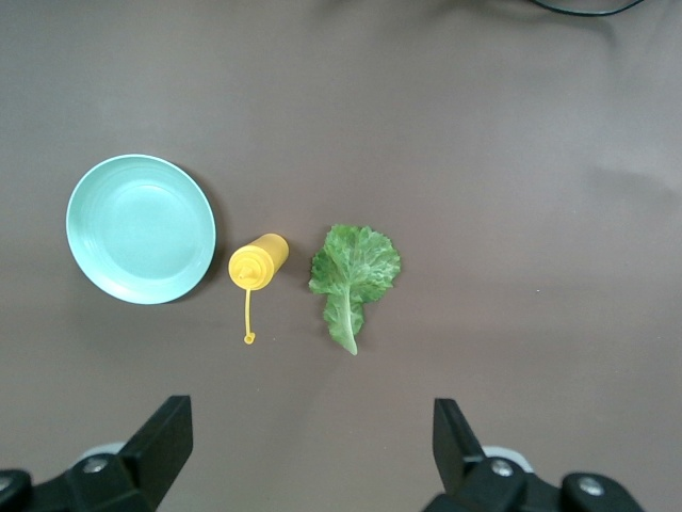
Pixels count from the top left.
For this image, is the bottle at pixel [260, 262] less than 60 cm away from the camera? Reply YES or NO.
YES.
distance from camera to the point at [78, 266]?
57.9 cm.
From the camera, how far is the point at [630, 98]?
53.1 cm.
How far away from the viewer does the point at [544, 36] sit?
51.9 cm.
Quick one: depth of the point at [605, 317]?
58.4 cm.
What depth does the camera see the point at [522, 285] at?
57.7 cm.
